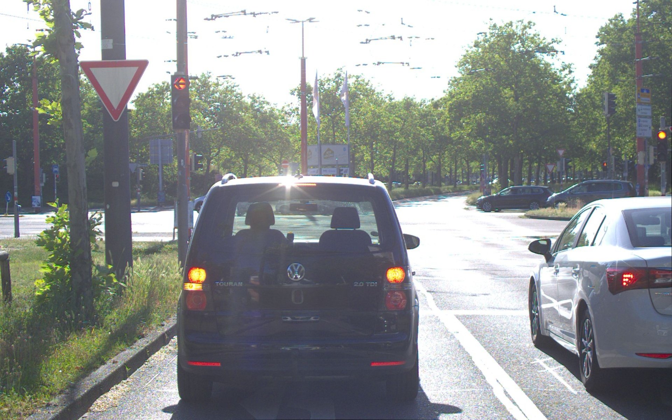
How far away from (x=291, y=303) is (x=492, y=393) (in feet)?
5.56

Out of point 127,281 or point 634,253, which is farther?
point 127,281

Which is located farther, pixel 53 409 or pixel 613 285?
pixel 613 285

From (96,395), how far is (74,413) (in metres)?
0.60

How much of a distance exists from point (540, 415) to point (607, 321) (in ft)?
3.19

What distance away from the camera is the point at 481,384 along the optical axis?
936cm

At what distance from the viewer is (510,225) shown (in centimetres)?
4570

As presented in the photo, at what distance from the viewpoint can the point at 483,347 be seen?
11776 mm

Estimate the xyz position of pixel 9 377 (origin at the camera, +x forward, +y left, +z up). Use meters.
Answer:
(8.59, 2.33, -1.22)

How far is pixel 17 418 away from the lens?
7.28 metres

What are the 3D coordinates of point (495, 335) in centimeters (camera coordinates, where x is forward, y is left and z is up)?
(1273, -172, -137)

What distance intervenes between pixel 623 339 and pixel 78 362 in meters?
4.18

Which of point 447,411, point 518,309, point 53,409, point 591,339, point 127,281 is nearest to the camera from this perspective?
point 53,409

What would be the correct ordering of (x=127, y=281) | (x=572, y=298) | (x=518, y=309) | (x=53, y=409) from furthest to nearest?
(x=518, y=309) → (x=127, y=281) → (x=572, y=298) → (x=53, y=409)

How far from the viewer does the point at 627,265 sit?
9.16 m

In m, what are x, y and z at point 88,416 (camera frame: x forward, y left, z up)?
(7.94, 1.62, -1.38)

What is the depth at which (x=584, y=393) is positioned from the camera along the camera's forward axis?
912cm

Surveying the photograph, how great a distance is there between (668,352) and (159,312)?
6.54 meters

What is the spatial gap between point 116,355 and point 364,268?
3.10m

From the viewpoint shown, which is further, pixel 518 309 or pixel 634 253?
pixel 518 309

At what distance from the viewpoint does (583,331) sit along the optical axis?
9.51 metres

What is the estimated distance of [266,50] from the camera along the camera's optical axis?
32859 millimetres

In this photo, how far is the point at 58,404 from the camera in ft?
25.6
